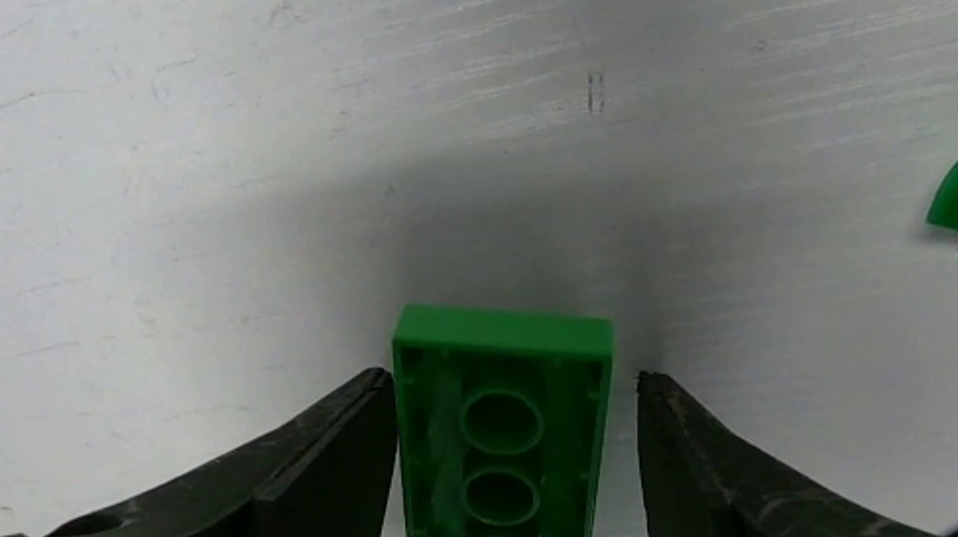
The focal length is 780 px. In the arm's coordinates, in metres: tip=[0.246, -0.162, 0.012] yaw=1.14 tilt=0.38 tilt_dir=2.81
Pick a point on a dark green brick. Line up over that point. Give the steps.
Dark green brick: pixel (500, 473)
Where the gripper would land: (514, 389)
Gap right in the picture ≈ 0.000 m
Gap up in the picture ≈ 0.002 m
Picture right, in the arm's axes = (cos(yaw), sin(yaw)) = (cos(1.14), sin(1.14)) = (0.418, 0.909)
Picture up, in the arm's axes = (-sin(yaw), cos(yaw)) = (-0.909, 0.418)
Move = gap right × picture right + gap up × picture up = 0.000 × (0.418, 0.909) + 0.002 × (-0.909, 0.418) = (-0.002, 0.001) m
Goal = tip + move = (0.246, -0.162) + (-0.002, 0.001) = (0.244, -0.161) m
Distance to move = √((-0.002)² + 0.001²) = 0.002 m
Already lined up (within 0.02 m)? 0.002 < 0.02, so yes
